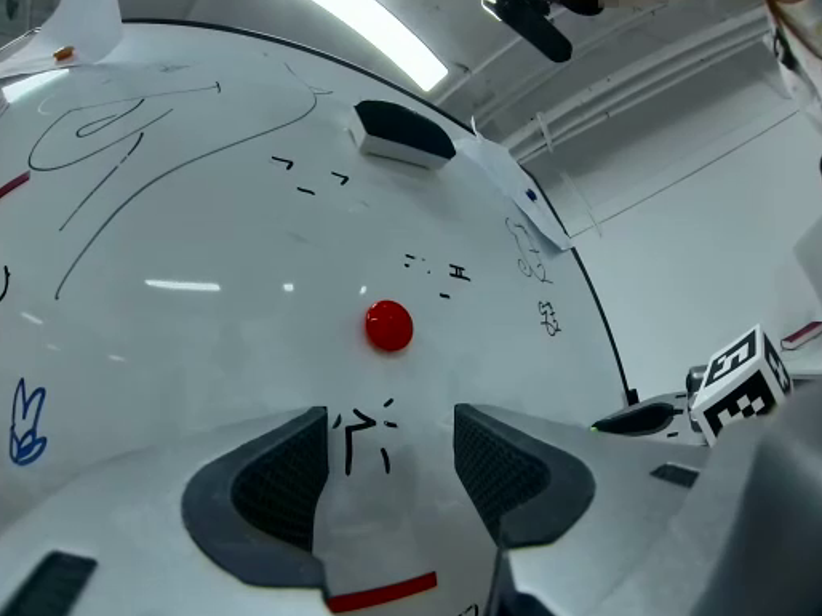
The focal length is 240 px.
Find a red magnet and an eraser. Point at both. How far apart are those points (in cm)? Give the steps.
Red magnet: at (389, 328), depth ~ 13.4 cm
Eraser: at (402, 132), depth ~ 21.0 cm
Offset in the image plane ~ 17.6 cm
Depth offset = 21.0 - 13.4 = 7.6 cm
Total distance = sqrt(offset in the image plane**2 + depth offset**2) = sqrt(17.6**2 + 7.6**2) = 19.2 cm
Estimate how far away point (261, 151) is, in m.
0.15
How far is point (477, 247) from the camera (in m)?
0.23
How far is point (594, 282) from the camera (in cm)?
149.9
